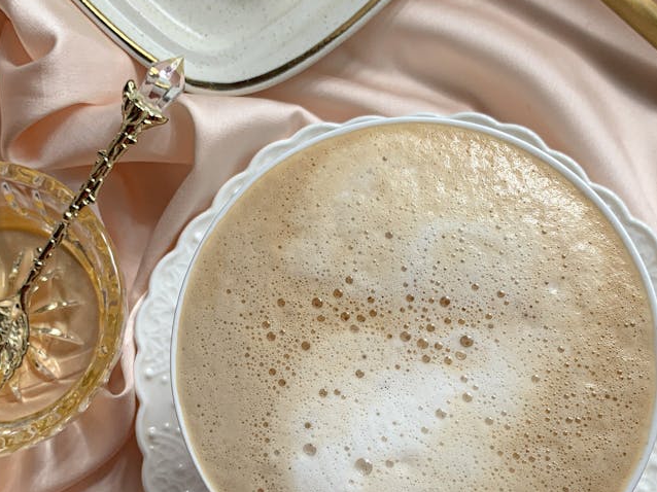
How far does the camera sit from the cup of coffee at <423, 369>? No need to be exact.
The range from the camera to the cup of coffee at <423, 369> is 0.39 m.
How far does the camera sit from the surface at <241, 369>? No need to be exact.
The range from the camera to the surface at <241, 369> is 0.38 m.
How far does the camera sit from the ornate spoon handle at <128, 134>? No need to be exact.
The range from the camera to the ornate spoon handle at <128, 134> is 0.43 m.
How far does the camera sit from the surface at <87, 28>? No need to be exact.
The range from the camera to the surface at <87, 28> is 0.46 m.
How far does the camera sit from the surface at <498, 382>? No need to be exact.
The range from the camera to the surface at <498, 382> is 0.39 m.
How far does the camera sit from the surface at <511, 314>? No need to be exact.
The range from the camera to the surface at <511, 314> is 0.39 m.
